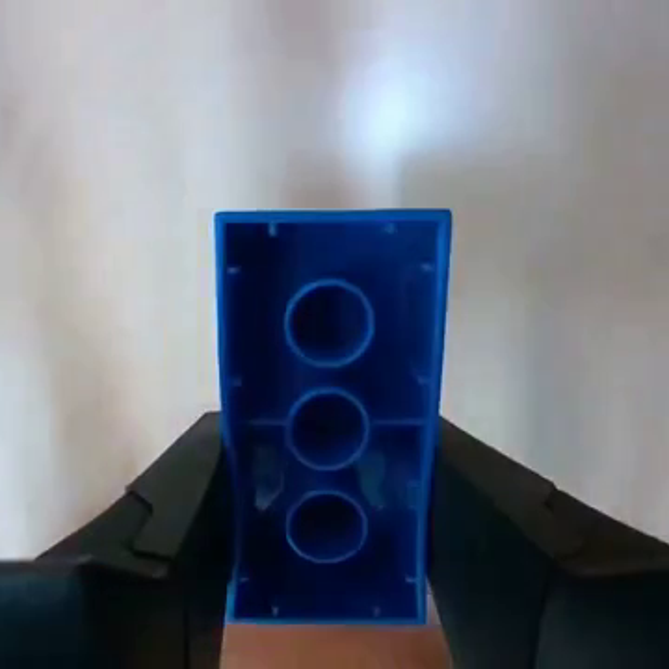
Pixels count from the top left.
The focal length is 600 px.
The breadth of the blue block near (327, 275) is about 3 cm.
